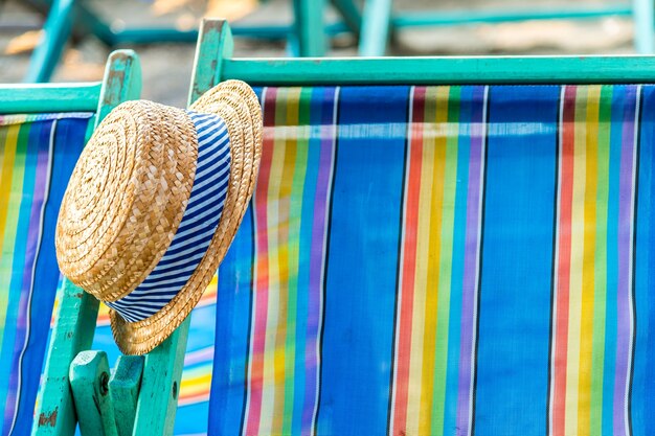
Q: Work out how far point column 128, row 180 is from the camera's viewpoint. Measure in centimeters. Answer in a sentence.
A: The camera is separated from point column 128, row 180 by 155.6 centimeters.
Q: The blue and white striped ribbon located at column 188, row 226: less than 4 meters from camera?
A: Yep.
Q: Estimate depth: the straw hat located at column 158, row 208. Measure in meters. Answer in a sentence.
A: Looking through the camera, the straw hat located at column 158, row 208 is about 1.551 meters away.
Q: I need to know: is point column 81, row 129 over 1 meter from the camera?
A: Yep.
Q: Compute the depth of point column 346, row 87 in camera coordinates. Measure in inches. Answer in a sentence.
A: The camera sees point column 346, row 87 at a depth of 71.7 inches.
